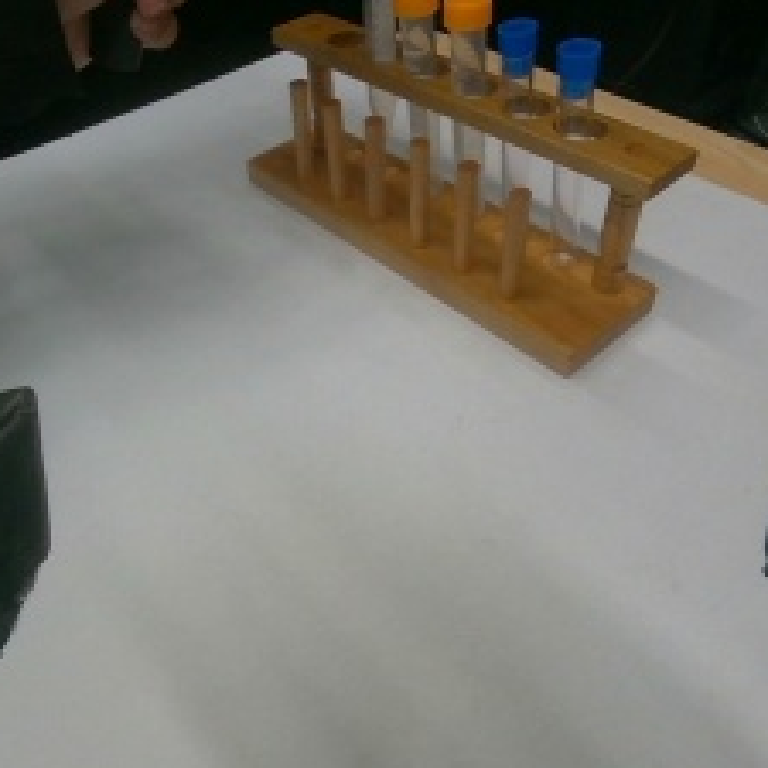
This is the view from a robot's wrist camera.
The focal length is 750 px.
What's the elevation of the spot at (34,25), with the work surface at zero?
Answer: Its height is 141 mm.
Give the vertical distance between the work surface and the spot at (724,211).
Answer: Its height is 0 mm.
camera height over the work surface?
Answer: The camera is at 242 mm.
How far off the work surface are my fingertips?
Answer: The drop is 158 mm.
